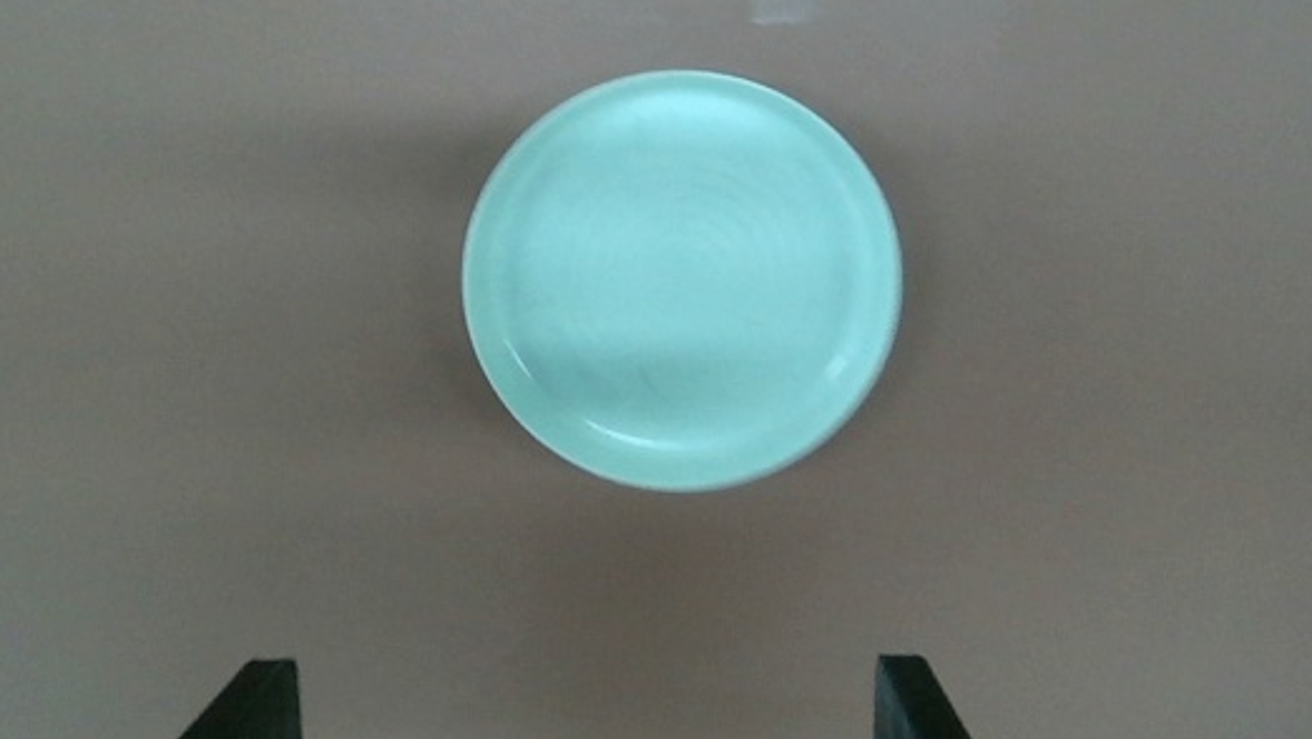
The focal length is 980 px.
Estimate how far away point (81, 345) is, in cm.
44.0
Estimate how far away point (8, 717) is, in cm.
49.7
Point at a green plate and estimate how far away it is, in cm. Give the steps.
Pixel: (682, 262)
Edges: (463, 280), (901, 280)
Size in pixels = 901 − 463 = 438 px
Actual size ≈ 19.0 cm
Distance from the camera = focal length × actual size ÷ size in pixels = 980 × 19.0 ÷ 438 = 42.5 cm
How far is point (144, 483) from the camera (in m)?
0.46
